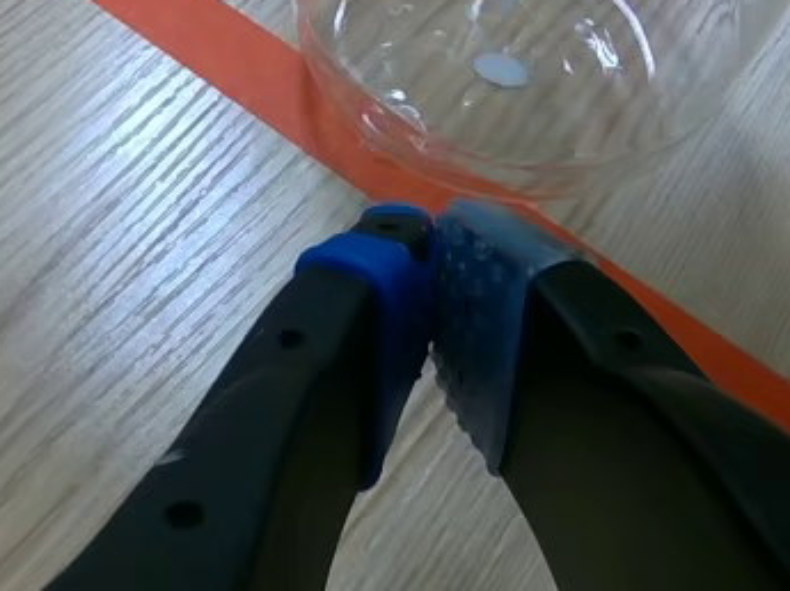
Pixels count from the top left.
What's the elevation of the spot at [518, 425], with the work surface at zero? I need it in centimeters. 5.2
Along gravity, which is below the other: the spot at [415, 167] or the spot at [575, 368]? spot at [415, 167]
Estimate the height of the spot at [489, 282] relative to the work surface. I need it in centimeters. 6.0
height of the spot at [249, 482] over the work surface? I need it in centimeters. 8.5
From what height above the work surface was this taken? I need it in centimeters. 15.8
